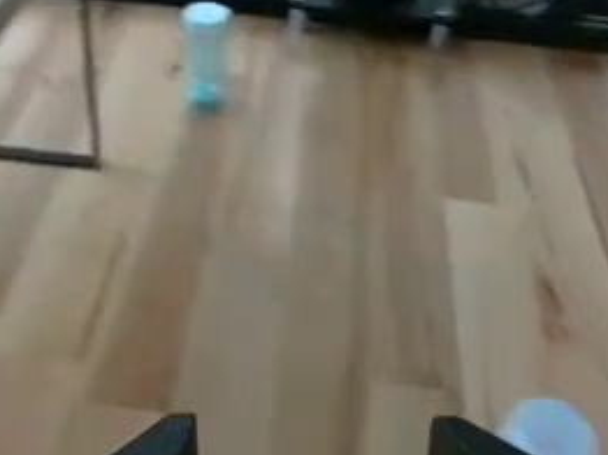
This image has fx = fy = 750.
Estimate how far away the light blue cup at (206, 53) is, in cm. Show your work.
True span ≈ 6.6 cm
Endpoints: (206, 3), (206, 110)
Span in pixels = 110 - 3 = 107 px
Depth = focal length × true span / span in pixels = 750 × 6.6 / 107 = 46.3 cm
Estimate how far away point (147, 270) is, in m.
0.391
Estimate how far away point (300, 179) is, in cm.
44.9
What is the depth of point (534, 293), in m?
0.397
